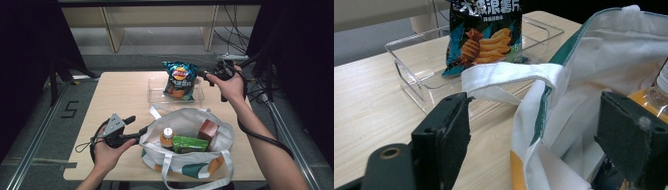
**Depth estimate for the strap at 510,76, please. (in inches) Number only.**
6.6

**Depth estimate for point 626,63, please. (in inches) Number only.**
11.3

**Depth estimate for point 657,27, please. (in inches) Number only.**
10.4

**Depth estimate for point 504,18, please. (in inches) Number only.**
13.4

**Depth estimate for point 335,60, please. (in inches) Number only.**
68.5

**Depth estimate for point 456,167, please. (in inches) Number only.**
3.3

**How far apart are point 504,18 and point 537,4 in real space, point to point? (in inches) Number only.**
42.5

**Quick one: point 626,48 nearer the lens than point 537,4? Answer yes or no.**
yes

